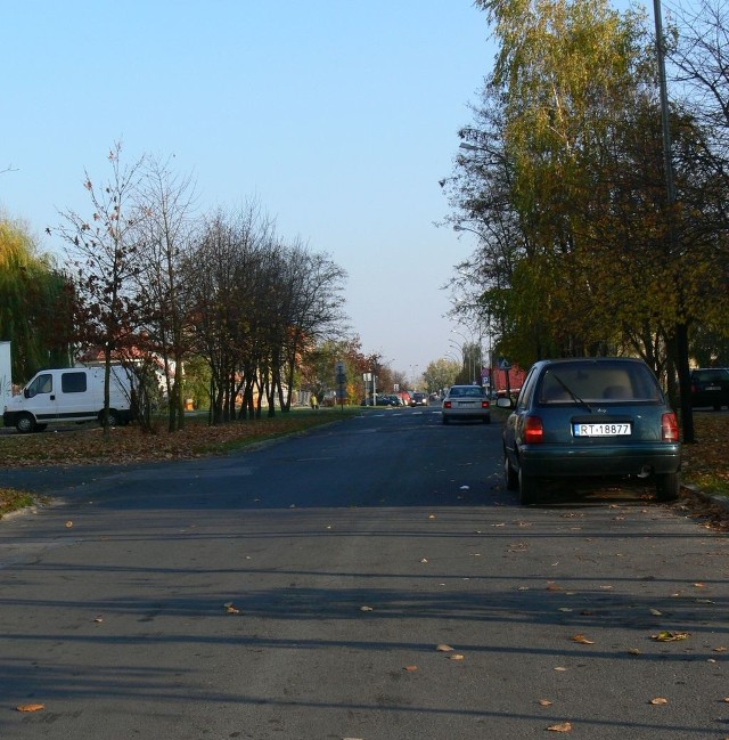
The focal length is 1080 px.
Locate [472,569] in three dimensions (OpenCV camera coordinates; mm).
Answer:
(866, 1604, 8719)

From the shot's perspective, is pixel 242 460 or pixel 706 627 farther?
pixel 242 460

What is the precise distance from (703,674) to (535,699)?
969 millimetres

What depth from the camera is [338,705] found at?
5.15m

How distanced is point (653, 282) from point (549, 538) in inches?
406

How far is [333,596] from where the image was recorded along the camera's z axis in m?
7.75

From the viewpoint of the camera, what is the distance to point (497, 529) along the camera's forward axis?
11086mm

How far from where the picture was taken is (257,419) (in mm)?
50688

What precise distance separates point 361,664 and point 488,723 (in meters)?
1.18

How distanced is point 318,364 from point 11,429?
94.7 ft

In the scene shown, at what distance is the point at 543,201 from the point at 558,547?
19954mm

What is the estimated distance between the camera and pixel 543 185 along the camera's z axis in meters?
29.0

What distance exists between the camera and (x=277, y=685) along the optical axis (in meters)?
5.49

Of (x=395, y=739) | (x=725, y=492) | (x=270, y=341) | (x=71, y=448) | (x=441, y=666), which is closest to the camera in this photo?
(x=395, y=739)

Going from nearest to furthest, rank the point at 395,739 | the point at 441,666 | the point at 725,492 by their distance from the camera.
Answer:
the point at 395,739
the point at 441,666
the point at 725,492

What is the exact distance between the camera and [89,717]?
16.5 feet

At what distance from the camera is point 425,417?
53656 mm

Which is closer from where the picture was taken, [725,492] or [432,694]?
[432,694]

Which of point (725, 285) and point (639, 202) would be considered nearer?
point (725, 285)

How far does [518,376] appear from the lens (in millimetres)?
70750

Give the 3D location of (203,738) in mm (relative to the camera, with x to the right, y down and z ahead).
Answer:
(-700, 1597, 4703)

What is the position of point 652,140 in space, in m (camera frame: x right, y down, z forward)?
(5.46, -4.35, 20.56)

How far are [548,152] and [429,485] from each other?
19303 millimetres
